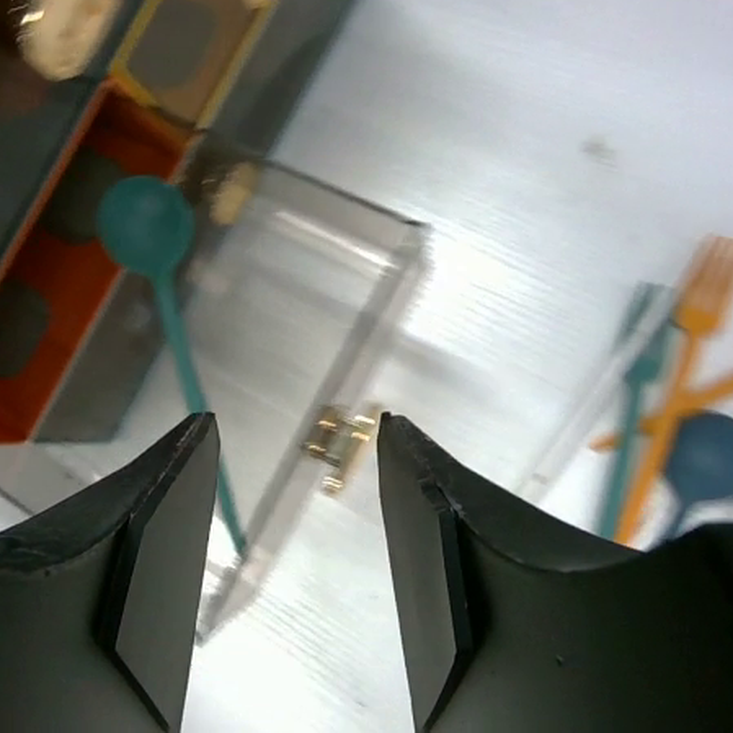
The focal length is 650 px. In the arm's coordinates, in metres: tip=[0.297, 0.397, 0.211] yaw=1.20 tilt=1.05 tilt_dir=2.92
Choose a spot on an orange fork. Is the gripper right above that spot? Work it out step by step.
Orange fork: at (701, 301)
Spot straight below the gripper: (362, 437)
Gap right in the image ≈ 0.150 m
Gap up in the image ≈ 0.066 m
Image right, in the arm's axes = (cos(yaw), sin(yaw)) = (cos(1.20), sin(1.20)) = (0.362, 0.932)
Image up, in the arm's axes = (-sin(yaw), cos(yaw)) = (-0.932, 0.362)
Move = gap right · image right + gap up · image up = 0.150 · (0.362, 0.932) + 0.066 · (-0.932, 0.362) = (-0.007, 0.164) m
Target = tip + move = (0.297, 0.397) + (-0.007, 0.164) = (0.290, 0.561) m
Distance to move = √((-0.007)² + 0.164²) = 0.164 m
Lined up (within 0.02 m)? 0.164 ≥ 0.02, so no
